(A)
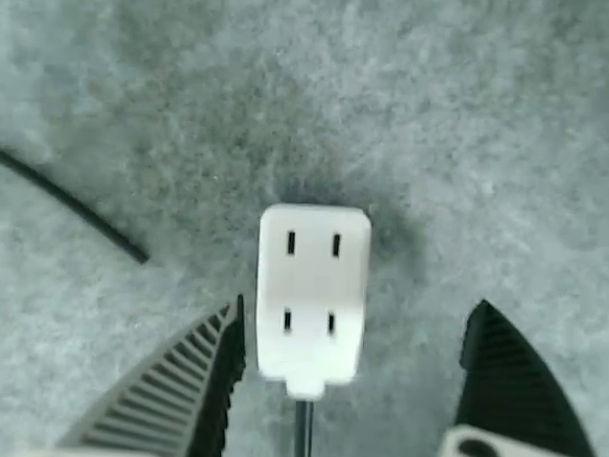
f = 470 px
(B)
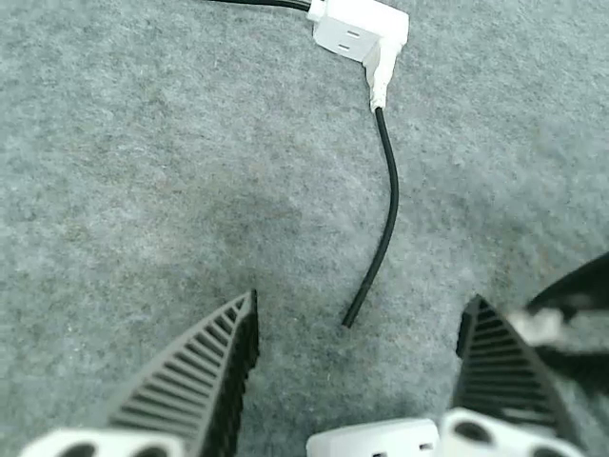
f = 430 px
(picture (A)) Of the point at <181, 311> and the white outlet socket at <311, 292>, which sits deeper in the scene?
the point at <181, 311>
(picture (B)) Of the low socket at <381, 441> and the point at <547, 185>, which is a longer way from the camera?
the point at <547, 185>
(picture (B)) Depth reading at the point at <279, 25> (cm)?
25.1 centimeters
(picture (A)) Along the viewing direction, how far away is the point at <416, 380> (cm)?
15.6 centimeters
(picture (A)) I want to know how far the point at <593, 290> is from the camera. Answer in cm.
14.3 centimeters
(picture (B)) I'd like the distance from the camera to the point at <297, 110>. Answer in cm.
22.7 centimeters
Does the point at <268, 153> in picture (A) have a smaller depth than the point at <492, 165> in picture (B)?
yes
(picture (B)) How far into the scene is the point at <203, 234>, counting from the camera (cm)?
17.8 centimeters
